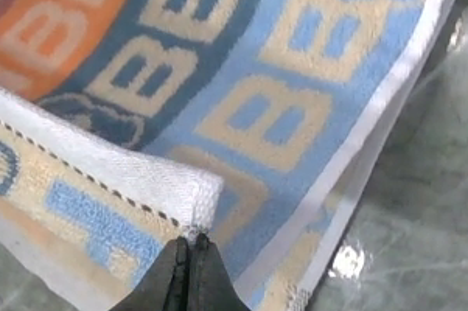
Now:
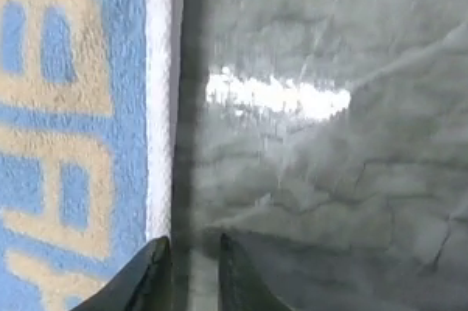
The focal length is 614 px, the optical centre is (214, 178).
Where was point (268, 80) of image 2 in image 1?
[358, 250]
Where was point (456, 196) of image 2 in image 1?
out of view
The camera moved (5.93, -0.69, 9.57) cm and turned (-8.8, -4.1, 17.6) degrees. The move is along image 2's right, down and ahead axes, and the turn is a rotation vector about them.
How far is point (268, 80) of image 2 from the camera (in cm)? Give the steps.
Match in image 1: (358, 250)
Lens distortion: small
Without the rotation = (358, 250) rotated by (8.8, 4.1, -17.6) degrees = (405, 103)
Parallax in x = 405 - 268 = 137 px
Pixels from centre = 405 - 214 = 191 px
Depth = (focal length * move right - pixels from centre * move ahead) / parallax = (614 * 5.93 - 191 * 9.57) / 137 = (3641.02 - 1827.87) / 137 = 1813.15 / 137 = 13.2 cm
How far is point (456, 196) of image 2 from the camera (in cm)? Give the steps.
Match in image 1: out of view, so can't triangulate
Estimated depth ≈ 11.9 cm
